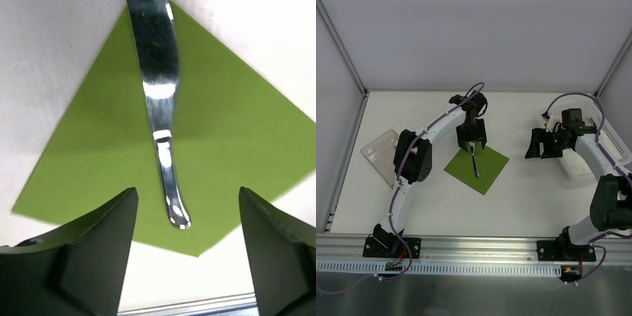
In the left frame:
Can you tell how far the olive-green paper napkin located at <242, 151> is from the camera (mm)?
=> ~207 millimeters
hmm, the olive-green paper napkin located at <242, 151>... left of my hand or right?
=> right
